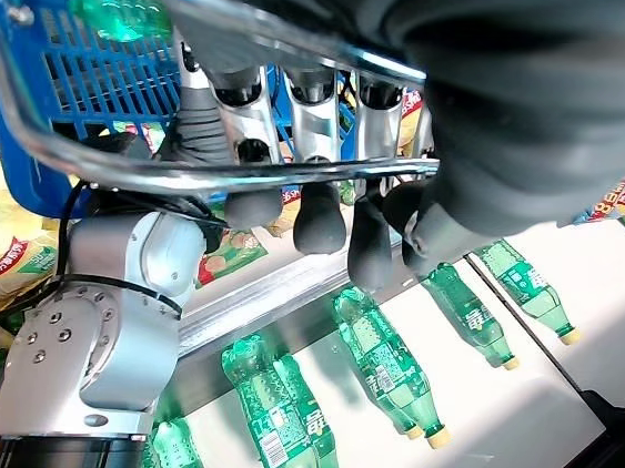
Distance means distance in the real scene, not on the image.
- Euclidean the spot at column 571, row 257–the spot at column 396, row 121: 73.2 cm.
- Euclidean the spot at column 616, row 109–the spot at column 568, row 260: 78.6 cm.
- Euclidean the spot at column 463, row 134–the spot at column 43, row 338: 19.3 cm.
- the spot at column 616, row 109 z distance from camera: 4.6 cm.
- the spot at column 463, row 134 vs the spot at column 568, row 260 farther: The spot at column 568, row 260.
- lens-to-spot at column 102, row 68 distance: 39.8 cm.
